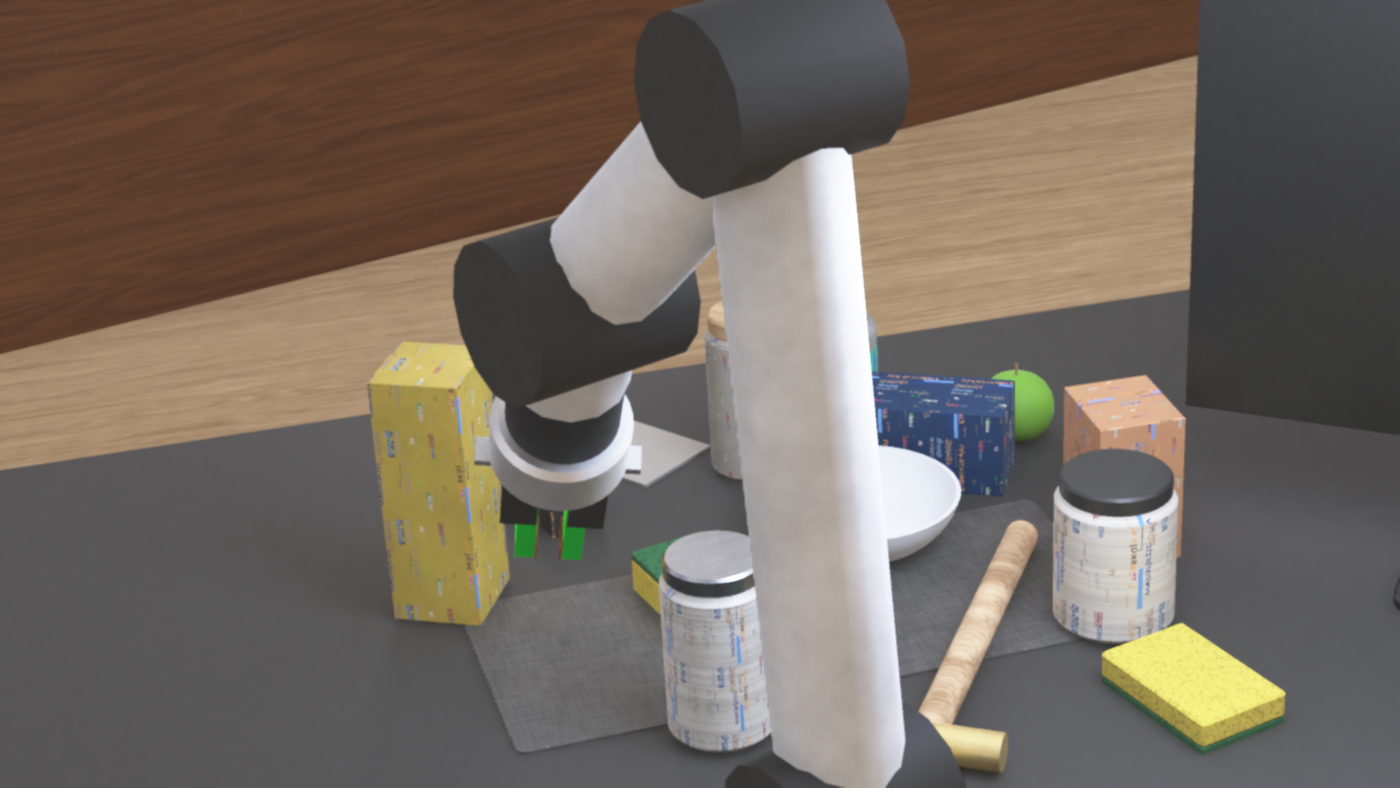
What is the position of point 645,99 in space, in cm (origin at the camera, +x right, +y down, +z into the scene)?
(-2.7, -14.7, 127.4)

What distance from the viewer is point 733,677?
1.738 metres

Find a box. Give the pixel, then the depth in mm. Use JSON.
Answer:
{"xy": [437, 485], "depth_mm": 1893}

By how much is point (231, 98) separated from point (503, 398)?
10.930ft

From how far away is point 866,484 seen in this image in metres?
1.322

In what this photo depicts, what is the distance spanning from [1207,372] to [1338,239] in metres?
0.152

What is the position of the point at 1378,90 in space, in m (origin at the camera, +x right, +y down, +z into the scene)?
(0.479, -0.214, 1.809)

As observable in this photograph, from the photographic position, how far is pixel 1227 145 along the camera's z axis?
1873 millimetres

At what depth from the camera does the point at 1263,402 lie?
1.949m

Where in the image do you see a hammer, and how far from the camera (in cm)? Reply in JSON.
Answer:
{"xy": [973, 651], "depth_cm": 182.9}

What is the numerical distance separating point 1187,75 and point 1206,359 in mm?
3734

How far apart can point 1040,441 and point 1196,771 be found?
49.6 centimetres

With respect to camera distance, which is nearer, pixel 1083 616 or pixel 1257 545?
pixel 1083 616

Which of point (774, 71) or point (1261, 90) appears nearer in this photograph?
point (774, 71)

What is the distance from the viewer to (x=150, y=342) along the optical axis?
180.03 inches

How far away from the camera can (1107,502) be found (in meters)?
1.818

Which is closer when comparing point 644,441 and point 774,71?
point 774,71

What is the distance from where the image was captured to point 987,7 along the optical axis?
17.547 ft

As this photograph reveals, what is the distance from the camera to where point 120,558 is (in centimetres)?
207.0
